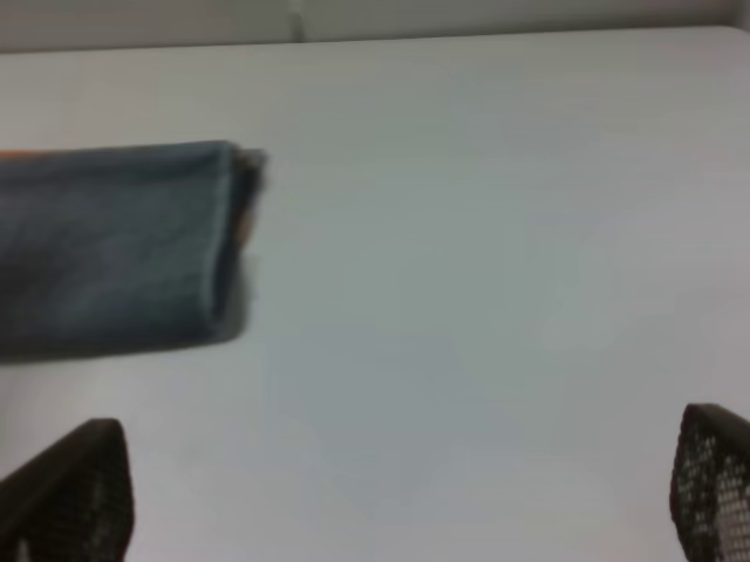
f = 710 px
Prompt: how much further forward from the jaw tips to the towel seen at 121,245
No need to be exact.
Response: About 37 centimetres.

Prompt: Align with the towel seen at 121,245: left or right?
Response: Left.

